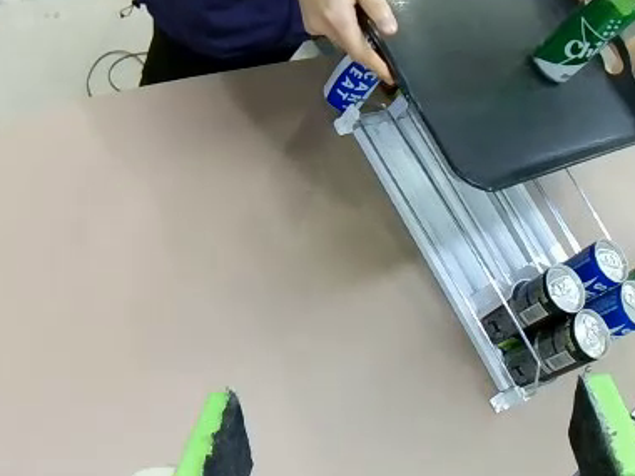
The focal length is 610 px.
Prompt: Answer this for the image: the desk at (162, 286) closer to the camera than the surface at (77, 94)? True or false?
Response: True

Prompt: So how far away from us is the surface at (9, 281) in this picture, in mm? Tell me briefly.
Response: Approximately 482 mm.

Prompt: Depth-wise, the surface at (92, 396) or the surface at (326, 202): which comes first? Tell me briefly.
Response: That would be the surface at (92, 396).

